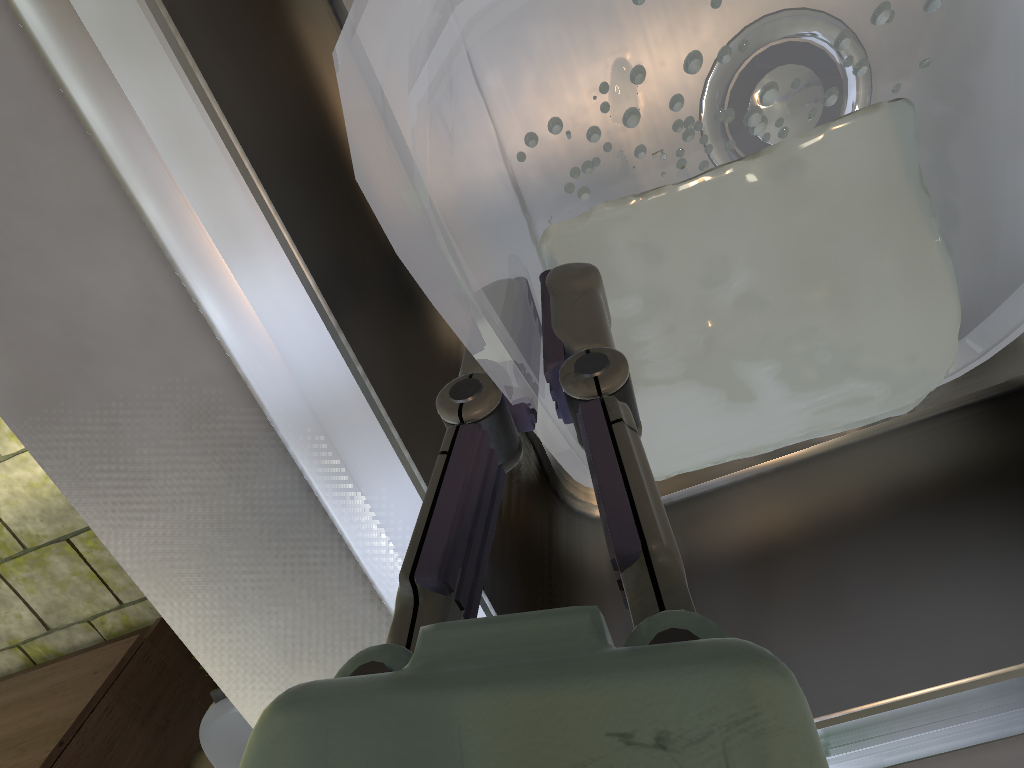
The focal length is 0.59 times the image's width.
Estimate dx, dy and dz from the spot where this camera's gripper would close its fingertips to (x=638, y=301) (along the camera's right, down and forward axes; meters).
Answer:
(0.028, -0.013, 0.037)

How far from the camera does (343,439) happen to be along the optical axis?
8.65 inches

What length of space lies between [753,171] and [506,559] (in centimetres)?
20.1

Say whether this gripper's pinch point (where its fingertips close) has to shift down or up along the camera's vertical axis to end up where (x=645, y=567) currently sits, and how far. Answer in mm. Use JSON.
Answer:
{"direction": "down", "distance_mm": 32}

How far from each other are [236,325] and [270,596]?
117 mm

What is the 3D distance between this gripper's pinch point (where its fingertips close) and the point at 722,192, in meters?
0.07

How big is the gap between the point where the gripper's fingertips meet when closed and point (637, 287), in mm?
47

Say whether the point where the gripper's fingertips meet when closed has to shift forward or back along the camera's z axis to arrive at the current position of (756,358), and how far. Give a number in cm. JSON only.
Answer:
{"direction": "forward", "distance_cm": 4.2}

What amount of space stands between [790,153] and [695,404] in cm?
6.9

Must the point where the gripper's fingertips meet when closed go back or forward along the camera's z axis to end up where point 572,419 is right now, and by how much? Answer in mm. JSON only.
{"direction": "back", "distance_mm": 21}

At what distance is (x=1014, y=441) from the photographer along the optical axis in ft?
1.17

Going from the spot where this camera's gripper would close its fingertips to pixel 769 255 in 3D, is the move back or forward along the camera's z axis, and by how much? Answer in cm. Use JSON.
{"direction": "forward", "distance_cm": 3.1}

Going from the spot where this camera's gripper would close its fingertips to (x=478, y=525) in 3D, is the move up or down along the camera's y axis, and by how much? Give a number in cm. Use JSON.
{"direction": "down", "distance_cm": 3.1}

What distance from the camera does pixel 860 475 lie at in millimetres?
382

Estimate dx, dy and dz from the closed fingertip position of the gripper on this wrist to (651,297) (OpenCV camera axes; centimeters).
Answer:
(3.1, -1.4, 3.6)

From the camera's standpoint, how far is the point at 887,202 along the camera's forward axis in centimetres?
15.6

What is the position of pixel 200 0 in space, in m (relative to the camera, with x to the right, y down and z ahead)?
(-0.097, -0.119, 0.192)

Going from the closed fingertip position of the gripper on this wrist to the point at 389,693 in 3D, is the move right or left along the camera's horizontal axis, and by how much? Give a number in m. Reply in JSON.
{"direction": "left", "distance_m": 0.018}

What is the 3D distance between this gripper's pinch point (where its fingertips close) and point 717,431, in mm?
79

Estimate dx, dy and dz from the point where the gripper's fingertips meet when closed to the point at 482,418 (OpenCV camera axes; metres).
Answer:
(-0.011, 0.015, -0.023)
